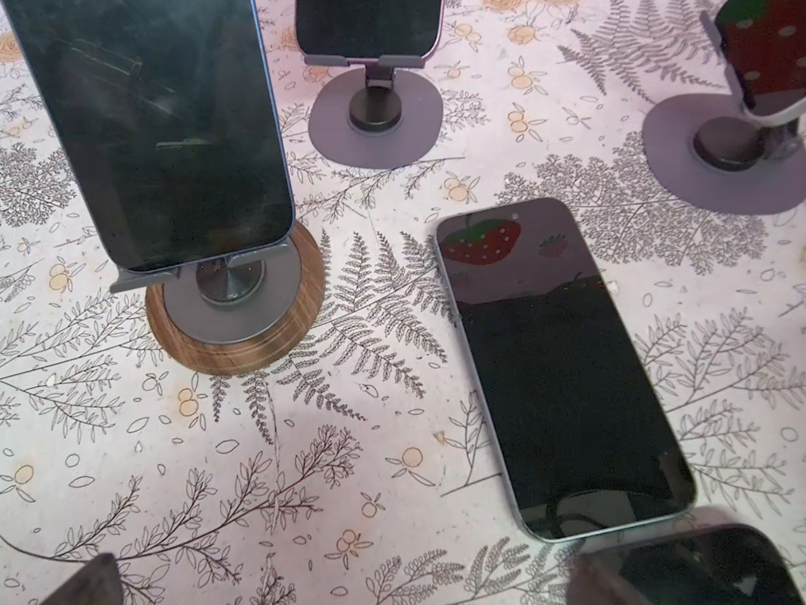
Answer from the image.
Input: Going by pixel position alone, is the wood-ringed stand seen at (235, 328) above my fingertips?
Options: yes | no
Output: yes
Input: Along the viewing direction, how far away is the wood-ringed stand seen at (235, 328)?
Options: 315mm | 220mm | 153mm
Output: 220mm
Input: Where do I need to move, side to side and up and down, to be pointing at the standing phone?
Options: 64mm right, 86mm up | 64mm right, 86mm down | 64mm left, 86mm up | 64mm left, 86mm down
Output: 64mm left, 86mm up
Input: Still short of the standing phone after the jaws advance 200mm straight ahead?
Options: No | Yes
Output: No
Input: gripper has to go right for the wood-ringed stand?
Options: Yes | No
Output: No
